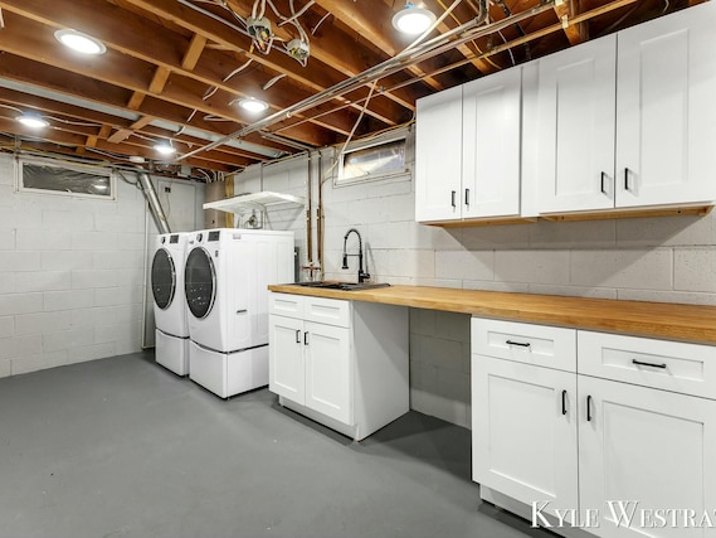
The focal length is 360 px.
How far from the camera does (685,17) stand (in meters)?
1.46

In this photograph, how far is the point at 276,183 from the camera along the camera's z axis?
408 centimetres

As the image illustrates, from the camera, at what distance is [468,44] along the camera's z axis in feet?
6.18

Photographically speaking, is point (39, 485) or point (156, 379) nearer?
point (39, 485)

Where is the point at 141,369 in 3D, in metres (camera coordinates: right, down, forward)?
(-2.39, 1.11, 3.96)

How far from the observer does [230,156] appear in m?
4.11

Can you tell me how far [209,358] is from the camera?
129 inches

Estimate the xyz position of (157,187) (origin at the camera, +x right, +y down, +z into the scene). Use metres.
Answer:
(-2.66, -1.09, 4.76)

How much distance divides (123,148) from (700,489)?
4.86 meters

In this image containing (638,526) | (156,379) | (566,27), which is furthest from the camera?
(156,379)

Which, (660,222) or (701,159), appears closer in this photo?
(701,159)

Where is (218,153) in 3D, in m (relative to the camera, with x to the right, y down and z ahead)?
(-1.54, -1.28, 3.95)

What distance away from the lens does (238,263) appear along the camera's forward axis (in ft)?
10.5

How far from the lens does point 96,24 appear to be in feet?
5.87

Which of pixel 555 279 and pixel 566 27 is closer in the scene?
pixel 566 27

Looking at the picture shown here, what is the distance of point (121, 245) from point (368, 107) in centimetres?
366

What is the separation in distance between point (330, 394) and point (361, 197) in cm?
170

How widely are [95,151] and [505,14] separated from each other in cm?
422

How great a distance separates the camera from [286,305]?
9.03ft

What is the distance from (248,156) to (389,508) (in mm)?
3581

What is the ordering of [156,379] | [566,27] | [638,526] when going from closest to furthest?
[638,526] < [566,27] < [156,379]

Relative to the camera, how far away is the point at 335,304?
7.84ft

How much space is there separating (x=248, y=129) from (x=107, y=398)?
8.72 ft
